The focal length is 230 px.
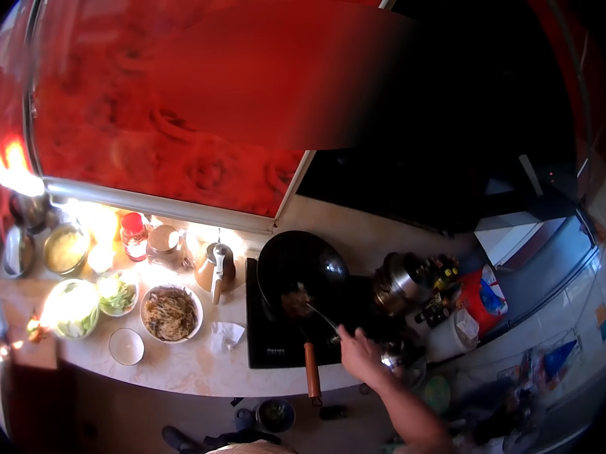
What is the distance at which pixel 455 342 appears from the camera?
70.0 centimetres

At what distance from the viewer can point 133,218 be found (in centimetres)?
58.3

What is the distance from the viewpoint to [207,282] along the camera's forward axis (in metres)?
0.696

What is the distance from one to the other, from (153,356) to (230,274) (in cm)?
37.8

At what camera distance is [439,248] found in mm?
1046

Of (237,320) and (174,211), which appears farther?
(237,320)

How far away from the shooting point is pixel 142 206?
270mm

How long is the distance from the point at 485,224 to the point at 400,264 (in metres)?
0.388

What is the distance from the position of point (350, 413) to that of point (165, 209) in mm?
1271

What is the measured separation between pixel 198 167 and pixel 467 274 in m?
1.116

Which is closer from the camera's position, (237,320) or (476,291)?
(237,320)

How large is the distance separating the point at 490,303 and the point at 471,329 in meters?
0.200

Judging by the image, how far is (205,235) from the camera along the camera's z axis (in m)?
0.857

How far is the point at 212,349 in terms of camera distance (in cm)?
57.8

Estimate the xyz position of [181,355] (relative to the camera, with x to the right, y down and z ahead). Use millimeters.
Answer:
(-356, 386, 547)

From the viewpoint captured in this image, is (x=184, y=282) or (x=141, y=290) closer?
(x=141, y=290)

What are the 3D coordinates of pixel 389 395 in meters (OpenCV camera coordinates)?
(0.167, 0.318, 0.335)

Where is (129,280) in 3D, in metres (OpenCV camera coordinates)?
(-0.571, 0.178, 0.596)

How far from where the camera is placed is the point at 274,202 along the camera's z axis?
0.296 m

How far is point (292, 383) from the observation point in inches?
24.20

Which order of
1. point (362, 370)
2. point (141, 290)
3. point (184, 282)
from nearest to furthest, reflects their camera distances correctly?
point (362, 370), point (141, 290), point (184, 282)

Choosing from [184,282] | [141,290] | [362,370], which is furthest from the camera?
[184,282]

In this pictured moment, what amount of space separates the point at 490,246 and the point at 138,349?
1206 mm
